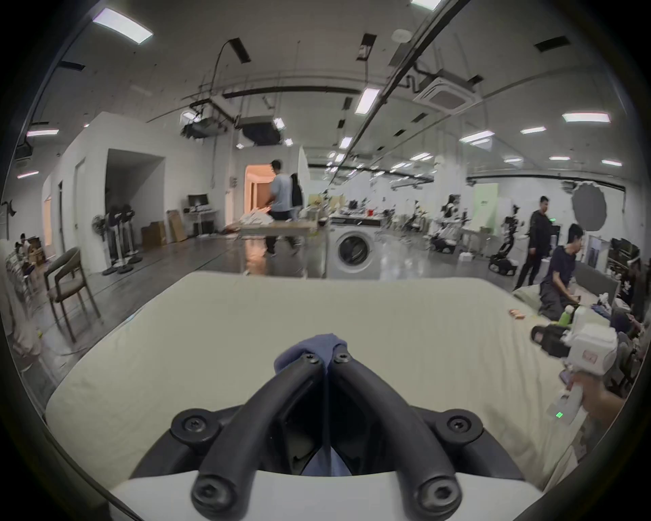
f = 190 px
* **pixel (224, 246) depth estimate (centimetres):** 413
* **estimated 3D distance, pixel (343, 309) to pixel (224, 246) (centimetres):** 422
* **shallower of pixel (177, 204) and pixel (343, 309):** pixel (343, 309)
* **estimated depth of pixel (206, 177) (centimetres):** 538
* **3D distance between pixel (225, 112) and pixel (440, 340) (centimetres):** 586
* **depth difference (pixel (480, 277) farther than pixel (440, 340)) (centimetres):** 226
